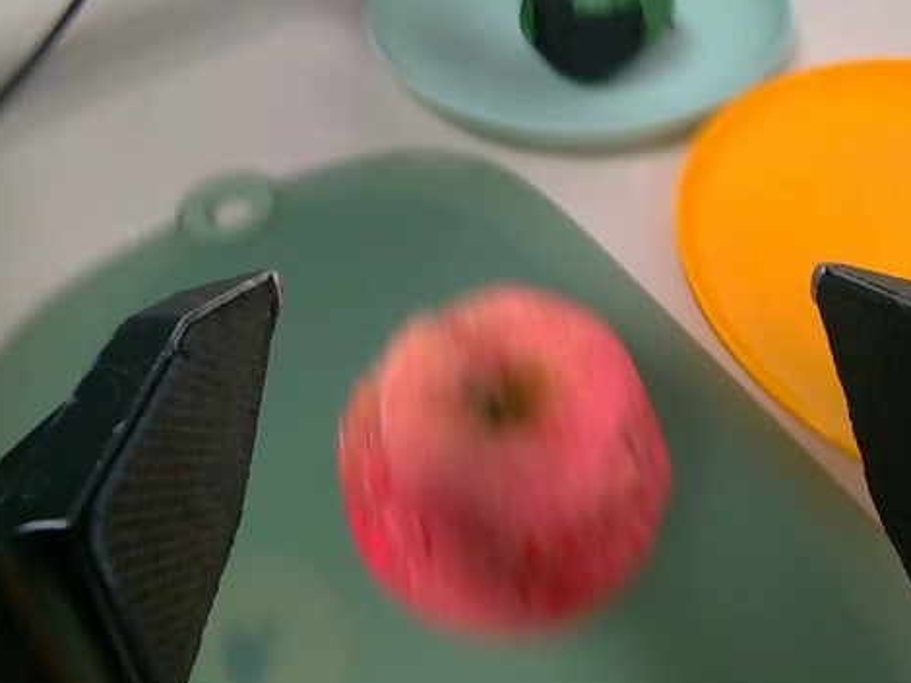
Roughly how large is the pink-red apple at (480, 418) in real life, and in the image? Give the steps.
Actual size ~ 7.4 cm
Endpoints: (436, 310), (563, 619)
Size in pixels = sqrt((563 - 436)**2 + (619 - 310)**2) = 334 px
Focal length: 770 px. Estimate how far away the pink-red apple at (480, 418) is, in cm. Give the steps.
Distance = focal length * actual size / size in pixels = 770 * 7.4 / 334 = 17.1 cm
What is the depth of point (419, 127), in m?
0.330
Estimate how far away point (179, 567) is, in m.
0.068
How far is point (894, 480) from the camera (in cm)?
8.2
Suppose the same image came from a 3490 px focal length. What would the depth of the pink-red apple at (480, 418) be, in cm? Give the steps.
Distance = focal length * actual size / size in pixels = 3490 * 7.4 / 334 = 77.3 cm
